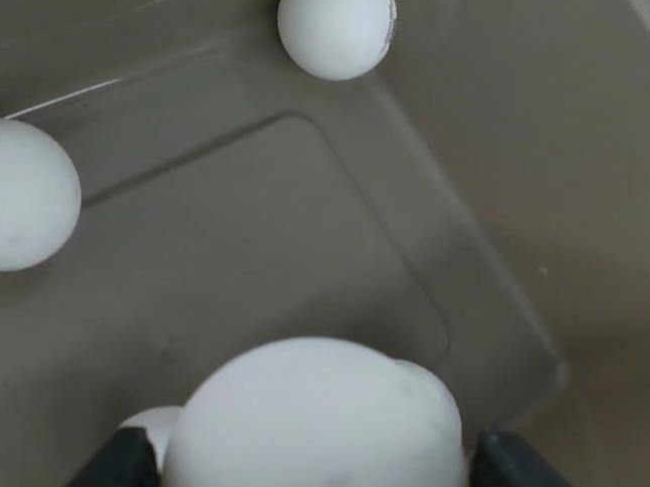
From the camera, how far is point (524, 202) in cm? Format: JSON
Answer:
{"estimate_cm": 31.0}
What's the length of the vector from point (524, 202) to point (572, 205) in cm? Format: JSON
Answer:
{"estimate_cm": 1.7}
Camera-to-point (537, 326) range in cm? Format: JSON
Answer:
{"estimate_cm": 32.3}
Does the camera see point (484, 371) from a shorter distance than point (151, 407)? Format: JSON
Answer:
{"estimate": false}
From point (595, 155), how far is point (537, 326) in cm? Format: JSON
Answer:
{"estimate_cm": 6.7}
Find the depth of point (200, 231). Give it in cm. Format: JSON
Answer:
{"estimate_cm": 28.4}
